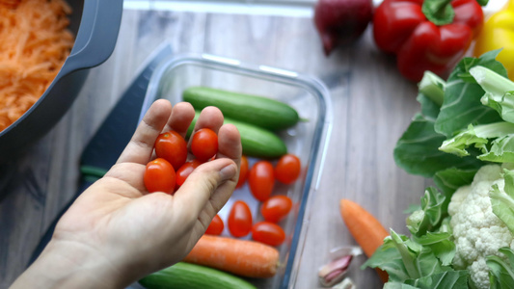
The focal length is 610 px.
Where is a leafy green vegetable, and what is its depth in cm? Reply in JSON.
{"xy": [446, 119], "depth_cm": 56.6}
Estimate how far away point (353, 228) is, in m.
0.618
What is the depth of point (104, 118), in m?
0.659
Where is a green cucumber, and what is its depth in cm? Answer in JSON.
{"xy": [244, 107], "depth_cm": 64.4}
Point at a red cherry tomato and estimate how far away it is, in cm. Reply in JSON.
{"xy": [261, 180], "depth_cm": 63.1}
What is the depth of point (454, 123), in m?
0.568
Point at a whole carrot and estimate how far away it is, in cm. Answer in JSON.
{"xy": [235, 256], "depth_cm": 61.8}
